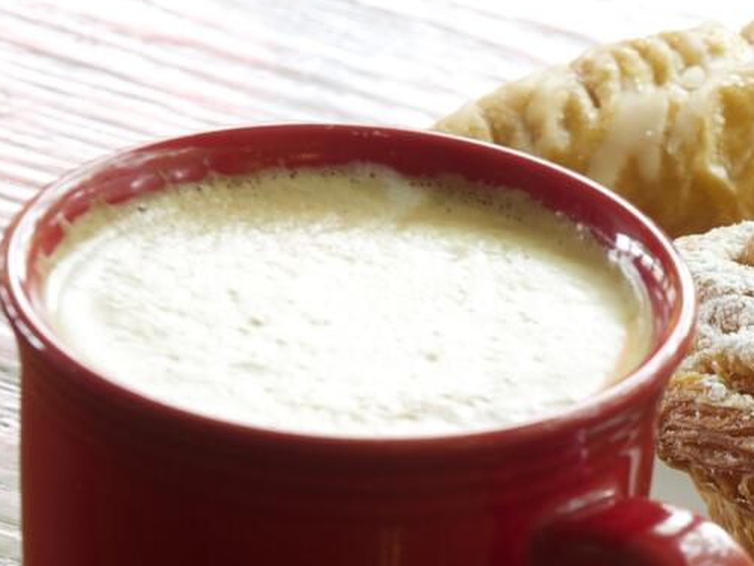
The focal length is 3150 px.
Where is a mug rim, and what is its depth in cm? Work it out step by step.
Location: (350, 150)
Edges: (5, 239), (695, 300)
Size in pixels = sqrt((695 - 5)^2 + (300 - 239)^2) = 693 px
Actual size ≈ 8.8 cm
Depth = focal length * actual size / size in pixels = 3150 * 8.8 / 693 = 40.0 cm
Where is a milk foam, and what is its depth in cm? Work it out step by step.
Location: (345, 300)
Edges: (44, 283), (645, 317)
Size in pixels = sqrt((645 - 44)^2 + (317 - 283)^2) = 602 px
Actual size ≈ 7.5 cm
Depth = focal length * actual size / size in pixels = 3150 * 7.5 / 602 = 39.2 cm
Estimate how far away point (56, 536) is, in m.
0.371
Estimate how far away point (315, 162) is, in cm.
41.7
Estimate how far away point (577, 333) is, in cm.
39.7
